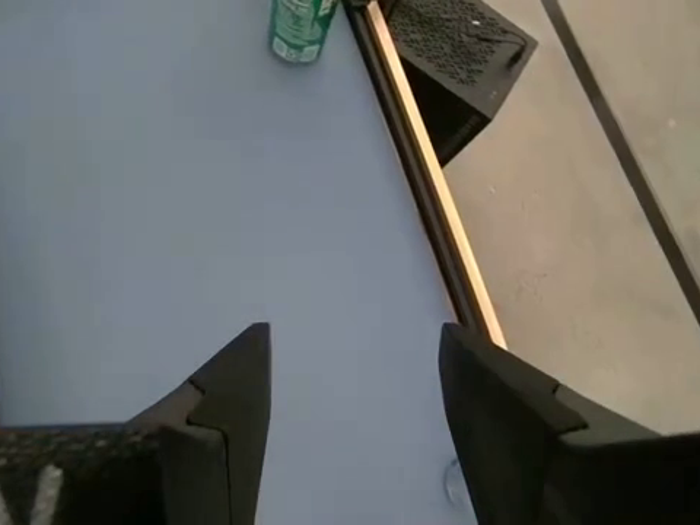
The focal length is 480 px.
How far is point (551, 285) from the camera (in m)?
1.562
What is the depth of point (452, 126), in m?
1.011
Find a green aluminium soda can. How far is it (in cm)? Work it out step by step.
Pixel: (292, 37)
Opposite edges: (270, 32), (325, 32)
Size in pixels = 325 - 270 = 55 px
Real size ≈ 6.0 cm
Depth = focal length · real size / size in pixels = 480 · 6.0 / 55 = 52.4 cm
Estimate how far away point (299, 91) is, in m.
0.532
